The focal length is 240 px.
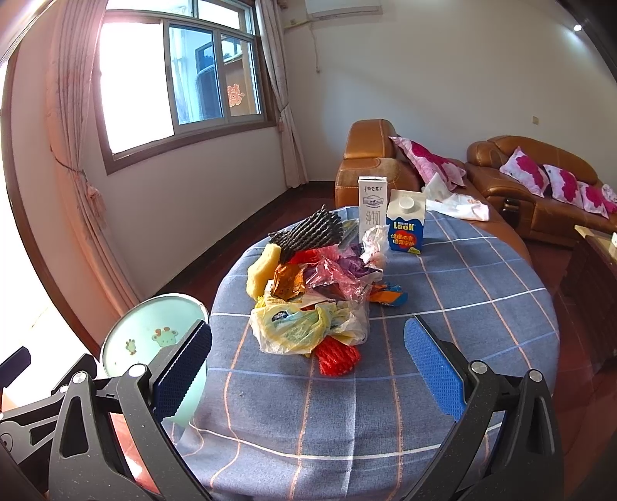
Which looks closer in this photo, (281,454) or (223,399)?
(281,454)

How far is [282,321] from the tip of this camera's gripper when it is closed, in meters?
0.124

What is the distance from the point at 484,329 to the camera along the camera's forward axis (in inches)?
9.41

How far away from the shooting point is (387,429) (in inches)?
6.39

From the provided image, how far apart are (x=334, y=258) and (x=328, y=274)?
36 mm

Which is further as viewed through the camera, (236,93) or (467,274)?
(236,93)

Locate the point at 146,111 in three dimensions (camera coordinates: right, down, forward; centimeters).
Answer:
(-95.9, -85.2, 101.3)

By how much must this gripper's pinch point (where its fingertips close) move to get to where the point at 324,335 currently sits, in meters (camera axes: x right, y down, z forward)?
(0.019, 0.050, 0.109)

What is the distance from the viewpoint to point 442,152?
2112 millimetres

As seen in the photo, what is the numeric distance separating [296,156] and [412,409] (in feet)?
8.597

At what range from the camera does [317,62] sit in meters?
2.019

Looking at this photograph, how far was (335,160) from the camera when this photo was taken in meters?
2.576

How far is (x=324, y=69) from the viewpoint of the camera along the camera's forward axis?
2.047 m

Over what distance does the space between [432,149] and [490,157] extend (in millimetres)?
693

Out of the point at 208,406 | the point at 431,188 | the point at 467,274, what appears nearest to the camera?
the point at 208,406

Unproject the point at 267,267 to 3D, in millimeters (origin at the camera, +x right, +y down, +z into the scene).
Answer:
(-52, 21, 325)

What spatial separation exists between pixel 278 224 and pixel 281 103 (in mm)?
1319

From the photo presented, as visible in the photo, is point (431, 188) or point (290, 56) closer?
point (431, 188)

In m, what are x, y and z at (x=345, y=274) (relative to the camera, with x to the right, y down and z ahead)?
(0.047, 0.026, 0.275)

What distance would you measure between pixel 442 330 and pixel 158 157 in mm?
1501

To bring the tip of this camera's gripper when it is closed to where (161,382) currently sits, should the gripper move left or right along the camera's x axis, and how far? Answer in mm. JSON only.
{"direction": "left", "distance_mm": 49}

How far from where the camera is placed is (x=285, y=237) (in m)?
0.335

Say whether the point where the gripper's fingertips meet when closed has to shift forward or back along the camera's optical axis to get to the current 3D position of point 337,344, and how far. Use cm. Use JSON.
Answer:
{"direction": "forward", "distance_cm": 11.3}

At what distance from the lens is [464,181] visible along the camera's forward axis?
162.7 centimetres

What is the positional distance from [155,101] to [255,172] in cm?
114.4

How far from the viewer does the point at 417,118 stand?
79.79 inches

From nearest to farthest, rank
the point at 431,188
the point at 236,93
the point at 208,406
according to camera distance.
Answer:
the point at 208,406 → the point at 431,188 → the point at 236,93
